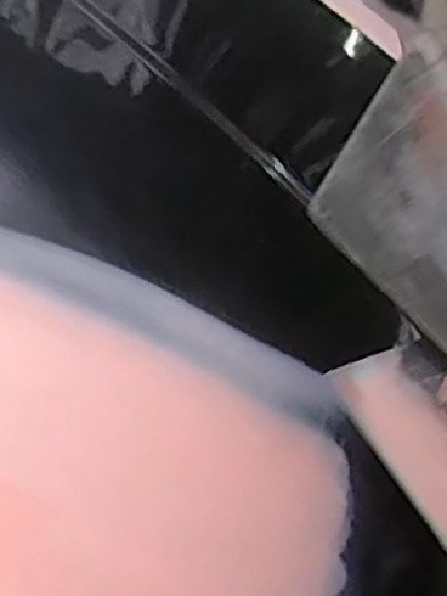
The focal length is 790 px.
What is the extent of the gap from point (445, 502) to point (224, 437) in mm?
150

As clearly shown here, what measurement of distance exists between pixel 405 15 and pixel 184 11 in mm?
902

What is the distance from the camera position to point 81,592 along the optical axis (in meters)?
0.376

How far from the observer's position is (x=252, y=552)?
39.0 cm

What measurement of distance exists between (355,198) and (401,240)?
2.4 cm

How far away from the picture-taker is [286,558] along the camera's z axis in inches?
15.36

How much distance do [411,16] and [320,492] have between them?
64.21 inches

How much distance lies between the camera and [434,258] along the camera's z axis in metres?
0.296

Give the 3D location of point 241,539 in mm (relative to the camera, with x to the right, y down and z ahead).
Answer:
(9, 122, 391)

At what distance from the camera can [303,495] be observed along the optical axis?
400 mm

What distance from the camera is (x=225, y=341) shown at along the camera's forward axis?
0.415m

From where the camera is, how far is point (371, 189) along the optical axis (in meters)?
0.297

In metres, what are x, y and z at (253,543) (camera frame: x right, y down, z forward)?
(0.015, 0.124, 0.391)

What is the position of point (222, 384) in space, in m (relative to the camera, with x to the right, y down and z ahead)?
(0.000, 0.045, 0.407)

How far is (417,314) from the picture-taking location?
11.24 inches

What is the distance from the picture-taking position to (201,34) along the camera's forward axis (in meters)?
1.071
